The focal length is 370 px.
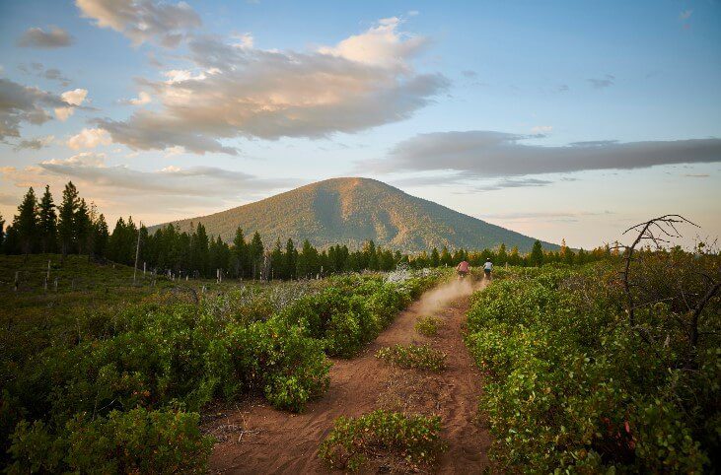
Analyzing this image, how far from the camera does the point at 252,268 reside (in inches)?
3061

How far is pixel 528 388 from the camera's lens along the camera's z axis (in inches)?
207

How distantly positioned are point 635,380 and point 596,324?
4.06 m

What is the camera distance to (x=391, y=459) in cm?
555

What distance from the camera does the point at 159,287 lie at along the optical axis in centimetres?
4431

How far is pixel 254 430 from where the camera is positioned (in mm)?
6602

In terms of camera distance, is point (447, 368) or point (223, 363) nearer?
point (223, 363)

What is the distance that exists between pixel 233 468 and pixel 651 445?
514 centimetres

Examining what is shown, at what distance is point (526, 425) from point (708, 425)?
1.91 metres

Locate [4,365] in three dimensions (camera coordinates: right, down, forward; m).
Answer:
(-5.47, 1.96, 5.73)

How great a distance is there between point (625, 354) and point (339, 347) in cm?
763

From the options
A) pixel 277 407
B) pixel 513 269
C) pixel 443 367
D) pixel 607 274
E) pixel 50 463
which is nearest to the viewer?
pixel 50 463

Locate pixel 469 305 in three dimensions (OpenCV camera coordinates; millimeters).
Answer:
(5110, 3154, 17391)

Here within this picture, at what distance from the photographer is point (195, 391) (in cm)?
707

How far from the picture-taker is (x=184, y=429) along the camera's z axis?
449 centimetres

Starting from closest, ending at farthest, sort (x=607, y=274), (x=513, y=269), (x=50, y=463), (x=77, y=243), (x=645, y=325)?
1. (x=50, y=463)
2. (x=645, y=325)
3. (x=607, y=274)
4. (x=513, y=269)
5. (x=77, y=243)

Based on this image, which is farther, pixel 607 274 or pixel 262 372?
pixel 607 274

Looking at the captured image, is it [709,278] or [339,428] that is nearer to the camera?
[709,278]

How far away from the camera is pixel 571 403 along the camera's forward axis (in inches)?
168

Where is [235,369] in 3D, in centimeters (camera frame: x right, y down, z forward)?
(-275, 289, 819)

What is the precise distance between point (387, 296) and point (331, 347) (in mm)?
5933

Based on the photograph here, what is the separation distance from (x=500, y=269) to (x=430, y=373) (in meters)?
28.7

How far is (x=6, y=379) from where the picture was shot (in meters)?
5.51
